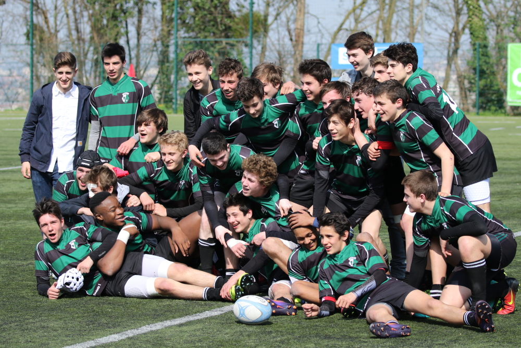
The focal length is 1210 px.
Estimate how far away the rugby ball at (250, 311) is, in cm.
797.7
